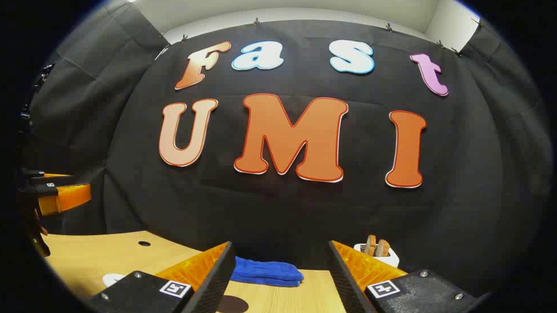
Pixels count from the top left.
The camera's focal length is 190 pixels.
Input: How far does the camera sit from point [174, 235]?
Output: About 21.7 inches.
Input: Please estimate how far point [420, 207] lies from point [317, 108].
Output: Somewhere around 18.9 inches.
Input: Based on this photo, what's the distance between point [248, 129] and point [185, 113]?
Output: 11.5 inches
